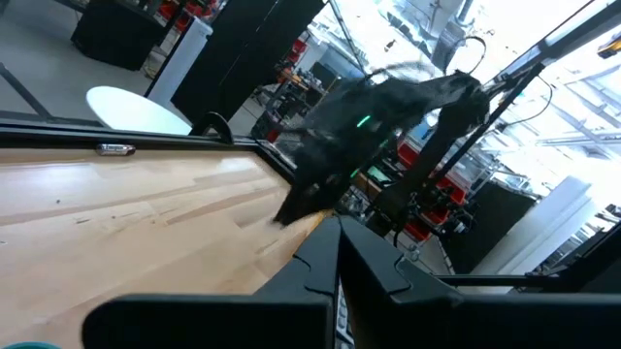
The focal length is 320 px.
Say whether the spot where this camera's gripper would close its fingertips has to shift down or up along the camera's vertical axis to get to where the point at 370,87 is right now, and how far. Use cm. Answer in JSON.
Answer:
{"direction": "up", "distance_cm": 13.3}

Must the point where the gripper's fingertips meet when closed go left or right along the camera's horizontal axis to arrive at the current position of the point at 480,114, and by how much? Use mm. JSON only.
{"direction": "right", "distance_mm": 314}

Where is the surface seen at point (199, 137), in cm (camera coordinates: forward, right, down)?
(62.6, -22.7, -8.1)

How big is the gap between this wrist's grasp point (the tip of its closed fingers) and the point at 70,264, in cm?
26.3

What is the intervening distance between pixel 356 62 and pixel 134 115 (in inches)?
155.19

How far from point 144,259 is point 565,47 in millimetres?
2630

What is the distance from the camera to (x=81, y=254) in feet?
0.89

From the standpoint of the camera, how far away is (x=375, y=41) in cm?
437.7

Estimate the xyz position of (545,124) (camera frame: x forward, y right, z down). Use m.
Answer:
(4.067, 3.046, -0.695)

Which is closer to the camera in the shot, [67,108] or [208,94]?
[67,108]

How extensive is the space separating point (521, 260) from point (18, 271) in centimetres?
442.8

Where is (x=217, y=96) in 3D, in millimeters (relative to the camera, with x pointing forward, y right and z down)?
(2861, -869, -741)

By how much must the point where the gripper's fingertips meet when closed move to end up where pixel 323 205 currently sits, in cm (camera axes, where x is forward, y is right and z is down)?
(34.7, 0.5, 2.1)

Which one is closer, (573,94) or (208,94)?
(208,94)

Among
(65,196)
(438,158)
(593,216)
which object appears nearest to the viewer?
(65,196)

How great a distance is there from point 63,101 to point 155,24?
1.47 m

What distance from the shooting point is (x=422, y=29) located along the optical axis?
4.13 meters

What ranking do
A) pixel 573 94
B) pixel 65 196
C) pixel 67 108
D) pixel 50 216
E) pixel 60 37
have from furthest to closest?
1. pixel 573 94
2. pixel 60 37
3. pixel 67 108
4. pixel 65 196
5. pixel 50 216

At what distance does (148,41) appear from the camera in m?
3.20

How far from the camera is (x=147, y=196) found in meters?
0.39

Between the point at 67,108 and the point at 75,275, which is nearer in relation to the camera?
the point at 75,275

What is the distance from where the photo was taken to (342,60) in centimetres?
439.7

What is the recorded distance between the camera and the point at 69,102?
2124 mm

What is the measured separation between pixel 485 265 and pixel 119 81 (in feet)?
15.19

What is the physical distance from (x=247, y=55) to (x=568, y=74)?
3737 millimetres

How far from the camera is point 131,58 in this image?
10.489 feet

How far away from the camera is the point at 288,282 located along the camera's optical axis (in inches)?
2.42
